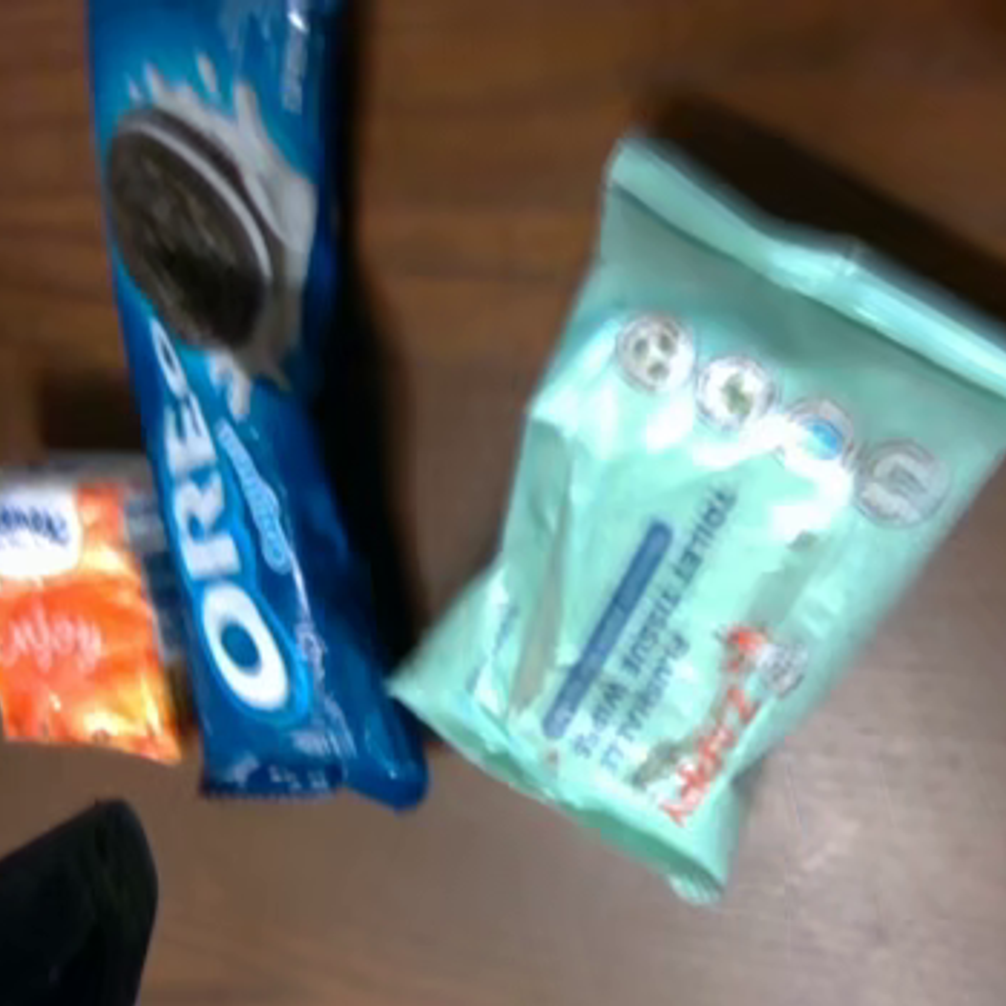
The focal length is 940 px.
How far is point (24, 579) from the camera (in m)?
0.216
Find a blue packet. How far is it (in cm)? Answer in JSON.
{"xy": [214, 70], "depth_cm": 16.9}
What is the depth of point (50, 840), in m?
0.076
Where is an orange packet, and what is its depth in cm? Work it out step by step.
Location: (56, 527)
Edge pixels: (44, 465), (86, 744)
Apparent size = √((86 − 44)² + (744 − 465)²) = 282 px
True size ≈ 6.9 cm
Depth = focal length × true size / apparent size = 940 × 6.9 / 282 = 23.0 cm
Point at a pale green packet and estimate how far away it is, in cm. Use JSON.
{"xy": [783, 406], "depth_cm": 15.8}
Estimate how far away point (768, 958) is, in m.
0.221
